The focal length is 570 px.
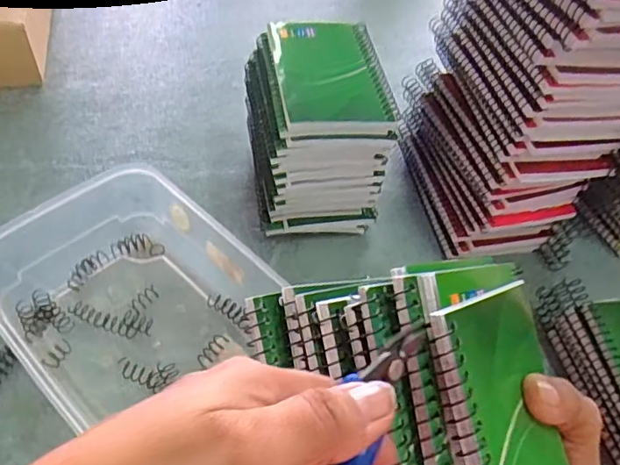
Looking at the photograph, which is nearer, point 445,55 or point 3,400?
point 3,400

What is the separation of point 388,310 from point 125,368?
0.253 m

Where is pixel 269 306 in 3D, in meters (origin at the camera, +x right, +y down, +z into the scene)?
(-0.019, 0.036, 0.276)

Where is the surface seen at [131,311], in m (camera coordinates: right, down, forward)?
(-0.138, 0.061, 0.447)

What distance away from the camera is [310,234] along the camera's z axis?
522 mm

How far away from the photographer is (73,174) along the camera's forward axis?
552 mm

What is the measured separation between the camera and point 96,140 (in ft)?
1.917

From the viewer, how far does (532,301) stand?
0.477 m

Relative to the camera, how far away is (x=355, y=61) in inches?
18.39

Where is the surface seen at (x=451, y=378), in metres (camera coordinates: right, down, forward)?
(0.054, 0.056, 0.220)

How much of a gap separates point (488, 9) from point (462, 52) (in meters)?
0.047

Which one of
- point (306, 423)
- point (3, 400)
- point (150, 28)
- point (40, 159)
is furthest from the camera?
point (150, 28)

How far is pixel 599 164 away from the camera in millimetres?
445

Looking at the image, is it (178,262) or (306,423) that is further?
(178,262)

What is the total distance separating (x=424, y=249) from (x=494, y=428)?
0.299m

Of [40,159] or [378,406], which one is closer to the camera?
[378,406]

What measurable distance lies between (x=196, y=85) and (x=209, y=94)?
0.021 metres

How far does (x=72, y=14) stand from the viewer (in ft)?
2.480

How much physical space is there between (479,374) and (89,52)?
63.3 centimetres

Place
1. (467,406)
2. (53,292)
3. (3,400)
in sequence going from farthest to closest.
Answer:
(53,292)
(3,400)
(467,406)

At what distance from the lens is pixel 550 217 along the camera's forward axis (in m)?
0.482

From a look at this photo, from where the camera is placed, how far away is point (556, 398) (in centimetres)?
25.1
